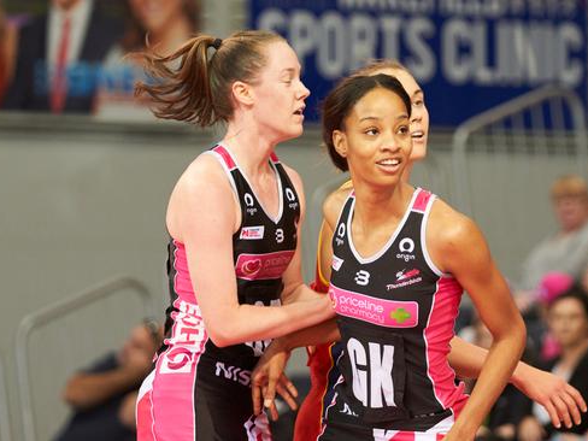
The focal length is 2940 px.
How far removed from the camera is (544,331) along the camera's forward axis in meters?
19.1

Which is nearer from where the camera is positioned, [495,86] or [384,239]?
[384,239]

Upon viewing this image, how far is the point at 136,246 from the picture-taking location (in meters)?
22.0

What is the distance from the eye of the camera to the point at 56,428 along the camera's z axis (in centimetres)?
2103

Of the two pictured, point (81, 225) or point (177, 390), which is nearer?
point (177, 390)

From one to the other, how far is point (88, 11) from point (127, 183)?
132 cm

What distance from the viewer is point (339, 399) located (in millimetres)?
9077

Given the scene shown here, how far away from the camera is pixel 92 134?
22.0 meters

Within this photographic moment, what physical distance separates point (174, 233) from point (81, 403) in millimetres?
10481

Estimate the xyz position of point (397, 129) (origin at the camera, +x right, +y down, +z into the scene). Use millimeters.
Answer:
(306, -270, 8747)

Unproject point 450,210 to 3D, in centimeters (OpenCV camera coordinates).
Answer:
(46, -3, 871)

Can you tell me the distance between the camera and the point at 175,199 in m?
9.18

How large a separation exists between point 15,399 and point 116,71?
8.88ft

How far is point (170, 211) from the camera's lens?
30.4 ft

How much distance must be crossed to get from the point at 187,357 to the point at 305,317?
48 centimetres

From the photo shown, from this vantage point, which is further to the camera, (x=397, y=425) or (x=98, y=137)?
(x=98, y=137)

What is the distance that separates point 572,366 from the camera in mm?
16439

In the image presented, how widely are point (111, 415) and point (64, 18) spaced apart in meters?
3.77

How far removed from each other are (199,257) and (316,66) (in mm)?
13752

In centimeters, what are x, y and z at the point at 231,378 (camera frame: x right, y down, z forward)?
(-20, 50, 936)

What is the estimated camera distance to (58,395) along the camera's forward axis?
823 inches
